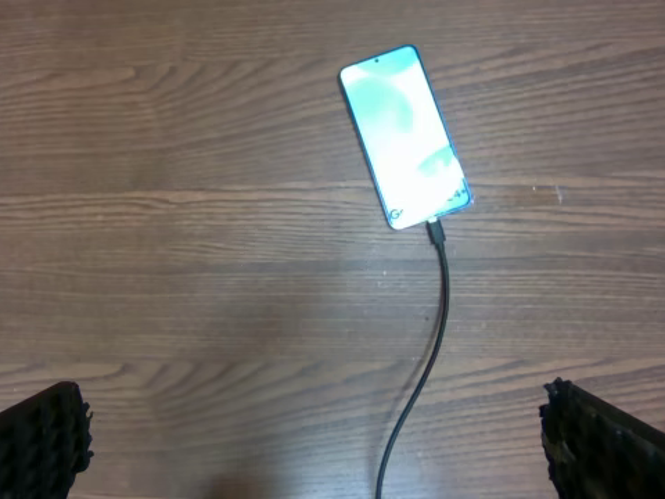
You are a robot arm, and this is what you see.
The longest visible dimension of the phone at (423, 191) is fifteen centimetres.
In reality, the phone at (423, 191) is seven centimetres wide.
